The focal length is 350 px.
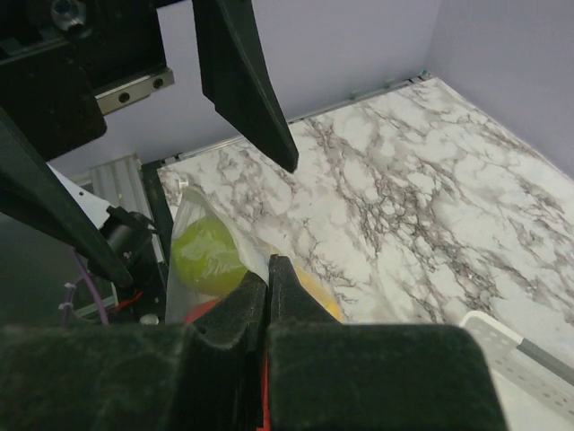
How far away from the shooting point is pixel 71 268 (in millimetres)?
582

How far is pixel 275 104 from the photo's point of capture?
0.533 feet

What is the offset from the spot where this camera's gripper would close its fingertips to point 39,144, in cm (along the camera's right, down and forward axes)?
(-10.7, -5.3, 0.8)

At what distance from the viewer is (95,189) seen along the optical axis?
2.246ft

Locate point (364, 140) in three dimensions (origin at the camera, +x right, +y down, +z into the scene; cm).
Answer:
(15.8, -16.3, 74.1)

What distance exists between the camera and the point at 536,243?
58.2cm

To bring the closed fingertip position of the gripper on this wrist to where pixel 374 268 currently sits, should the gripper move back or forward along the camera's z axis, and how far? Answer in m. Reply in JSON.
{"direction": "forward", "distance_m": 0.415}

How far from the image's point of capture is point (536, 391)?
1.433ft

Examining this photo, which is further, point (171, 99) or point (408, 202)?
point (171, 99)

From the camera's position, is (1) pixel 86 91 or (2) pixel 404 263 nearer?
(1) pixel 86 91

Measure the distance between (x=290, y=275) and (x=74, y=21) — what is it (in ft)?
0.463

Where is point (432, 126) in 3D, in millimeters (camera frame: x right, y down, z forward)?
(312, -200, 763)

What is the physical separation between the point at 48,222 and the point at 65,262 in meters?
0.539

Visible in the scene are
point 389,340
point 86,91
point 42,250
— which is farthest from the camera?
point 42,250

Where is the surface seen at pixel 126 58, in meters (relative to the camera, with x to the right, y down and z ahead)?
(-0.082, -0.080, 0.174)

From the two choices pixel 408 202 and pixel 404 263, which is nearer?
pixel 404 263

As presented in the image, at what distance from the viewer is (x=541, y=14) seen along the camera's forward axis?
616 millimetres

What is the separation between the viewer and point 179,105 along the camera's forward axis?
699mm

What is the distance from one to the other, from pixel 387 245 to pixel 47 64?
531 millimetres

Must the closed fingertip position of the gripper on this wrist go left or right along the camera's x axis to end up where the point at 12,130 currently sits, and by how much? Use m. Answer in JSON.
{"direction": "left", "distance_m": 0.082}

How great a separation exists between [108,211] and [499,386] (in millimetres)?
557

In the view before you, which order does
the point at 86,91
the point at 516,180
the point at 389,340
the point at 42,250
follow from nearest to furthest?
the point at 389,340
the point at 86,91
the point at 42,250
the point at 516,180

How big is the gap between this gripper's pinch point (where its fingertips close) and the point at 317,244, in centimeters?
44.9

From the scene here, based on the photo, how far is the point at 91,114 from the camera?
165 millimetres

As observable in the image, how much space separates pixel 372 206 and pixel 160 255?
382 millimetres

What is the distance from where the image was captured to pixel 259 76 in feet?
0.515

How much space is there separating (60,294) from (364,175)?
22.25 inches
